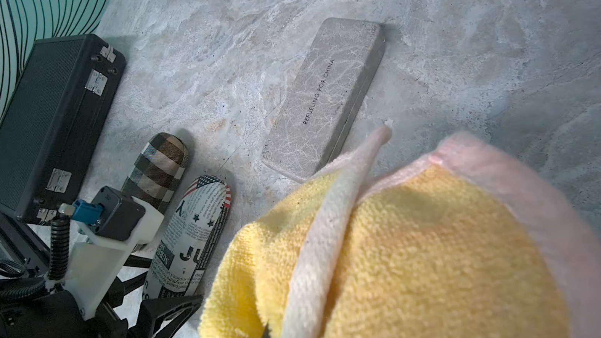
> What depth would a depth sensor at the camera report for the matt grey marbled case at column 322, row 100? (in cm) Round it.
26 cm.
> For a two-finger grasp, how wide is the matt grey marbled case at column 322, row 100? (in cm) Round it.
7 cm.
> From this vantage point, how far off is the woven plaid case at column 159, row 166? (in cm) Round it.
33 cm.
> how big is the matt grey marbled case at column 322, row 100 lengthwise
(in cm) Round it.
17 cm.
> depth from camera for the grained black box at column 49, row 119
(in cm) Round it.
41 cm.
